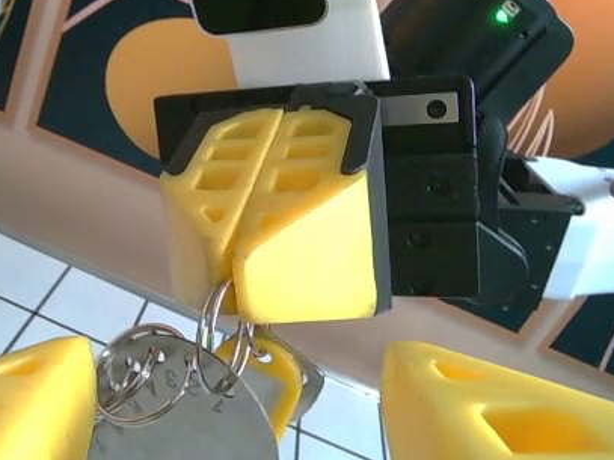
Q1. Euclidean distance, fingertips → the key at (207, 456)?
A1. Looks like 30 millimeters.

